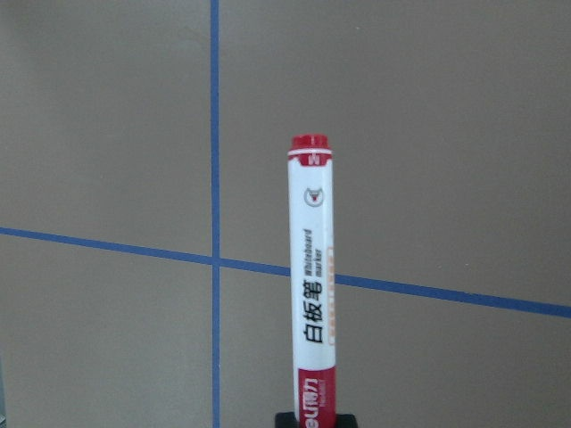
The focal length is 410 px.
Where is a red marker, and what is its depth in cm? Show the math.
Location: (310, 294)
Edges: (291, 281), (334, 280)
Apparent size = sqrt((334 - 291)^2 + (281 - 280)^2) = 43 px
Actual size: about 1.4 cm
Depth = focal length * actual size / apparent size = 410 * 1.4 / 43 = 13.3 cm
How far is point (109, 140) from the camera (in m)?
0.510
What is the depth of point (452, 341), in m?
0.388
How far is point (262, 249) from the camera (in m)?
0.451
